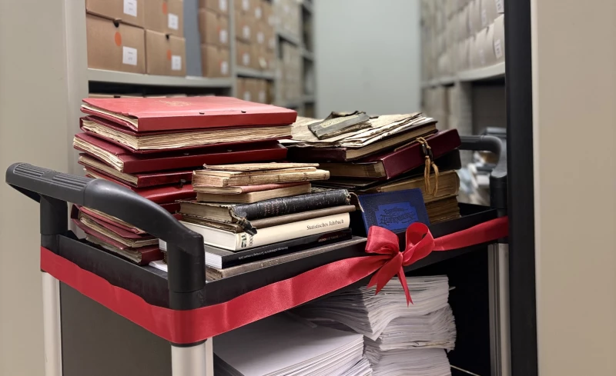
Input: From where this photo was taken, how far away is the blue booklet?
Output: Approximately 4.9 ft
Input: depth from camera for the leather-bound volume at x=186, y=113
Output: Approximately 4.6 ft
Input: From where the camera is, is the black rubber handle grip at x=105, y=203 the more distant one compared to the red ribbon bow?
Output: No
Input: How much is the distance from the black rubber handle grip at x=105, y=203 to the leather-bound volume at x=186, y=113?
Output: Approximately 0.8 ft
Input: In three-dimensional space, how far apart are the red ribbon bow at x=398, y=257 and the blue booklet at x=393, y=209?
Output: Approximately 0.4 ft
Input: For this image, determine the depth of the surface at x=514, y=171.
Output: Approximately 4.8 ft
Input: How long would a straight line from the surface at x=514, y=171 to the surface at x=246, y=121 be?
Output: Approximately 1.6 ft
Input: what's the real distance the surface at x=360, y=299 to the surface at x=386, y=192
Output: Approximately 0.6 ft
